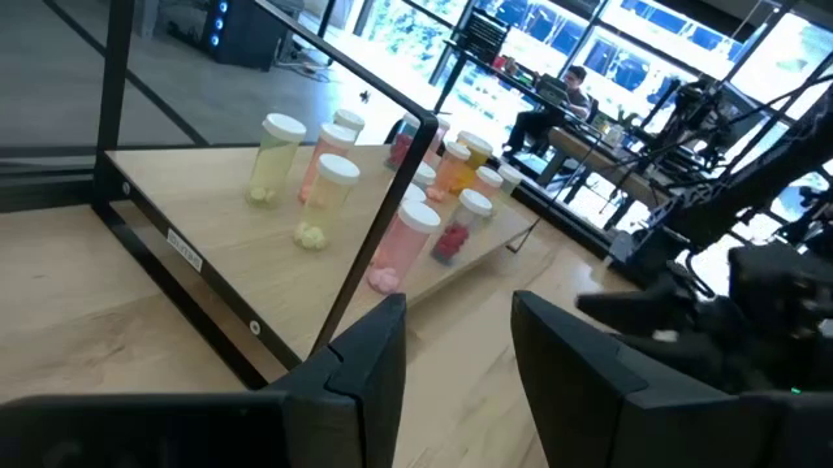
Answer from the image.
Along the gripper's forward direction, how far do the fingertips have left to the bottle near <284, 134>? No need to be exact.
8 inches more.

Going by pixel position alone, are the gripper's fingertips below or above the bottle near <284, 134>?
The gripper's fingertips appear below the bottle near <284, 134> in the picture.

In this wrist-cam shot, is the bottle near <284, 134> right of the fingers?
No.

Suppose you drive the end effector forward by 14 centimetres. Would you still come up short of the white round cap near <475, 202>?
Yes.

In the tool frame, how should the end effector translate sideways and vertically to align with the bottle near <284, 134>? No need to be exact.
Go 4 inches to the left and 1 inch up.

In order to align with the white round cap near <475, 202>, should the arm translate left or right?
Easy: right.

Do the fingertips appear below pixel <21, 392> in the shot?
No.

